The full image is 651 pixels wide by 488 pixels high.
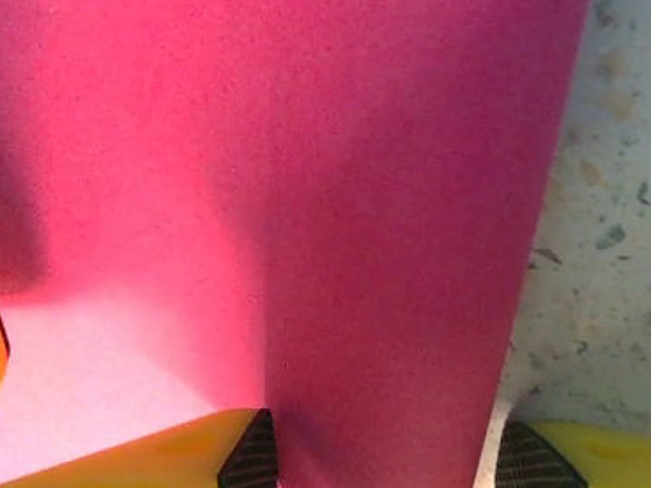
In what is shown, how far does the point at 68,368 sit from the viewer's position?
0.388 ft

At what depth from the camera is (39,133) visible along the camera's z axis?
0.328 ft

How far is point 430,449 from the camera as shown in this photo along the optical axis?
0.305 ft

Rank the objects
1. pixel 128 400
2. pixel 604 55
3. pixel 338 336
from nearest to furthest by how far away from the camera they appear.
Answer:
1. pixel 604 55
2. pixel 338 336
3. pixel 128 400

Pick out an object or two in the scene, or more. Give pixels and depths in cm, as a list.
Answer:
- paper [264,55]: 7.9 cm

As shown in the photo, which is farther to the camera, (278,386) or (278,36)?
(278,386)

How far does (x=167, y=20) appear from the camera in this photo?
83 millimetres

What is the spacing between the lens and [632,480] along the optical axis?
0.069m

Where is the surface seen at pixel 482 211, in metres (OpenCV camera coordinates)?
(0.018, -0.004, 0.076)

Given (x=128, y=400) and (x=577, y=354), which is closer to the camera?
(x=577, y=354)

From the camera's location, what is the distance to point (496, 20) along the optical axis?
0.066 meters

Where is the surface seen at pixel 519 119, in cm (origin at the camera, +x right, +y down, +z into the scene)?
(2.0, -1.3, 7.0)

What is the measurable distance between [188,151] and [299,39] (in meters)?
0.023

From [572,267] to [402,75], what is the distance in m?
0.029

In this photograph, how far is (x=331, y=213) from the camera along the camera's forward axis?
0.084m

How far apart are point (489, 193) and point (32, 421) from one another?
9.5 centimetres

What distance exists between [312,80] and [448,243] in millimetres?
24

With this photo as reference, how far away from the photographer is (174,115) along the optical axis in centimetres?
8.8
